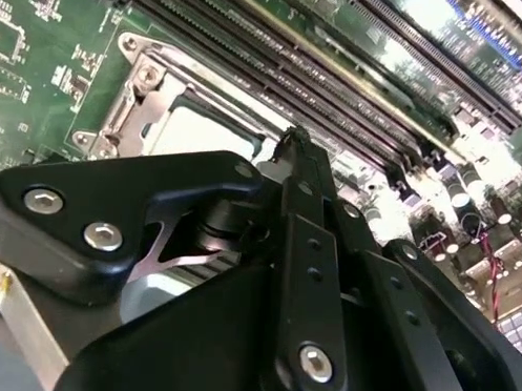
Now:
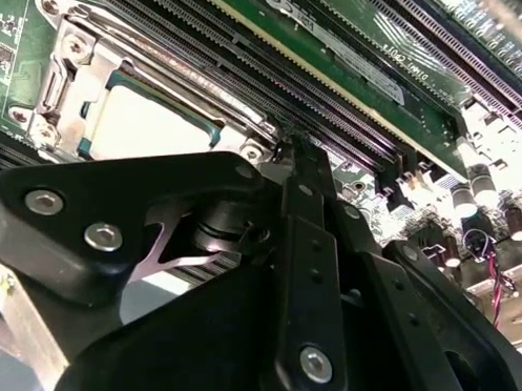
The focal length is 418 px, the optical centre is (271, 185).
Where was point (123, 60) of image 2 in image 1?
[186, 86]
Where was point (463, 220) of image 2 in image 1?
[458, 209]
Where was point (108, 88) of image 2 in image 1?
[170, 110]
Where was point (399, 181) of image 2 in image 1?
[408, 175]
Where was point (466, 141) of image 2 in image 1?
[458, 140]
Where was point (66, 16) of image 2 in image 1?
[143, 51]
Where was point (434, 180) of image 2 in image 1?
[438, 170]
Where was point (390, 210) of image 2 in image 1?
[402, 201]
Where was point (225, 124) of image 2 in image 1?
[266, 137]
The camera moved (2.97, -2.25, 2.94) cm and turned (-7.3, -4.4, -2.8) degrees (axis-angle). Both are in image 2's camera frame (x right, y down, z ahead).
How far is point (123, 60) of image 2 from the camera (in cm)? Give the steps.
Match in image 1: (186, 86)
Lens distortion: small
Without the rotation = (186, 86) rotated by (7.3, 4.4, 2.8) degrees = (223, 26)
Shift in x = 223 - 123 = 100 px
Pixels from centre = 223 - 271 = -48 px
Depth = (focal length * move right - pixels from centre * move ahead) / shift = (418 * 2.97 - (-48) * 2.94) / 100 = (1241.46 - (-141.12)) / 100 = 1382.58 / 100 = 13.8 cm
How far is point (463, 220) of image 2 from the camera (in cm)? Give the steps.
Match in image 1: (458, 209)
Lens distortion: small
Without the rotation = (458, 209) rotated by (7.3, 4.4, 2.8) degrees = (498, 166)
Shift in y = 166 - 220 = -54 px
Pixels from centre = 166 - 185 = -19 px
Depth = (focal length * move down - pixels from centre * move ahead) / shift = (418 * (-2.25) - (-19) * 2.94) / (-54) = (-940.5 - (-55.86)) / (-54) = -884.64 / (-54) = 16.4 cm
